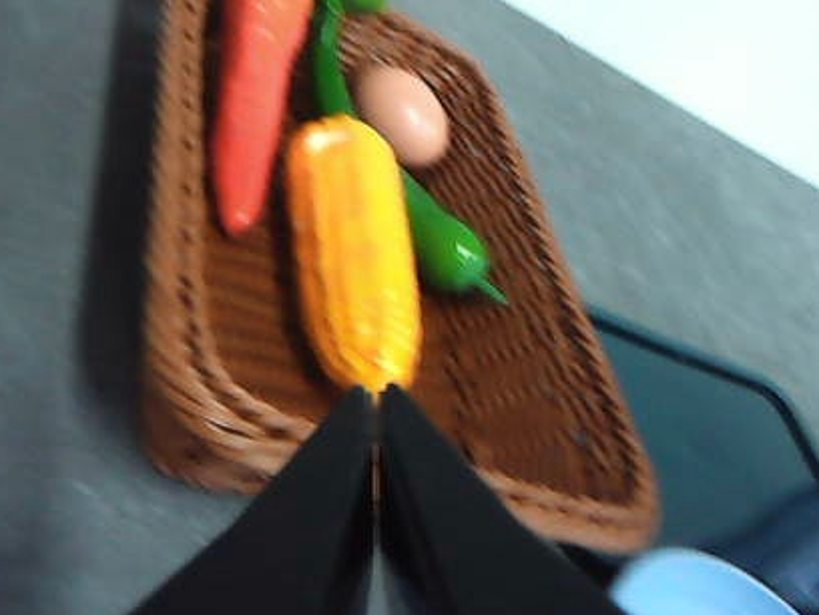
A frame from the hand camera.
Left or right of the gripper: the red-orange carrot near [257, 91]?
From the hand's current position, the red-orange carrot near [257, 91] is to the left.
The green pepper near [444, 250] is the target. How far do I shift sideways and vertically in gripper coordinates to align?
The alignment correction needed for the green pepper near [444, 250] in the tool frame is 1.1in to the right and 3.7in down.
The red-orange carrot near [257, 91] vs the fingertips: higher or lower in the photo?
In the photo, the red-orange carrot near [257, 91] appears higher than the fingertips.
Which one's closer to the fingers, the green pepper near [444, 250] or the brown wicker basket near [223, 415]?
Comparing distances from the fingertips to the green pepper near [444, 250] and to the brown wicker basket near [223, 415], the shorter one belongs to the brown wicker basket.
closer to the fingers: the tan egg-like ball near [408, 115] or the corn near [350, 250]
Of the tan egg-like ball near [408, 115] and the corn near [350, 250], the one with less distance to the fingertips is the corn.
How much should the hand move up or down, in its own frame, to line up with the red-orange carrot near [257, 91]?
The TCP, moving up or down in gripper coordinates to center on the red-orange carrot near [257, 91], needs to go 0.9in down.
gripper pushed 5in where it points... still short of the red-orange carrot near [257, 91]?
yes
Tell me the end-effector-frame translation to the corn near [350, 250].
The hand-frame displacement from the fingertips to the corn near [350, 250] is 0.4in to the left, 2.6in down and 7.9in forward.
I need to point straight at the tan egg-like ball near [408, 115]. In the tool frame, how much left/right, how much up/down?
To center the tan egg-like ball near [408, 115] on the tool axis, the gripper moves 0.6in to the right and 2.1in down.
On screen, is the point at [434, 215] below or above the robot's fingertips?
The point at [434, 215] appears above the robot's fingertips in the image.
